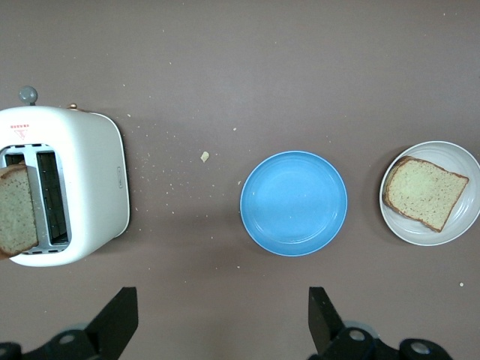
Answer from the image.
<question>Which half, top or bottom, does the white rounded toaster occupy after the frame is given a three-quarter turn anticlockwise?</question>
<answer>Top.</answer>
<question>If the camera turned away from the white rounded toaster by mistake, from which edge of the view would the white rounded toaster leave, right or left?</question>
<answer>Left.</answer>
